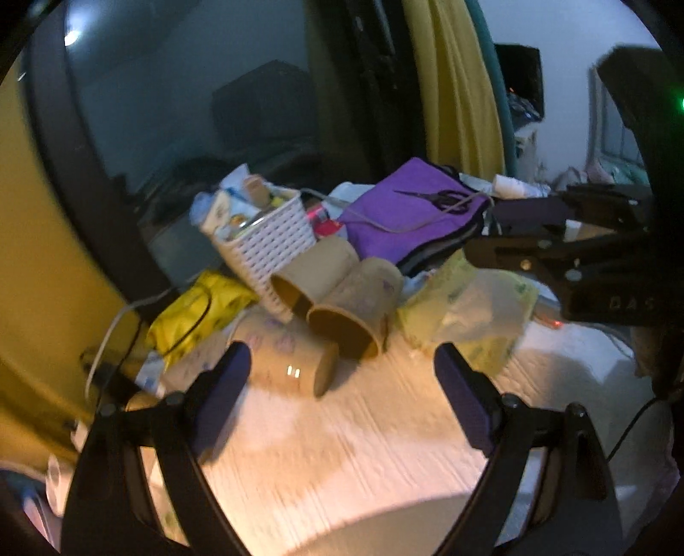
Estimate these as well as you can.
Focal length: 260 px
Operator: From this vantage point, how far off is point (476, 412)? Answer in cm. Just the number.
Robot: 7.1
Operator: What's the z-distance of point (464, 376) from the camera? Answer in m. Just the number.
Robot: 0.085
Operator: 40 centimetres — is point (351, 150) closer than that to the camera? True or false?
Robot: False
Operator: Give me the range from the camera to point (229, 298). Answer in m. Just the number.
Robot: 0.277
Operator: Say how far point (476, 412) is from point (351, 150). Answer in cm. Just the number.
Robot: 98.4
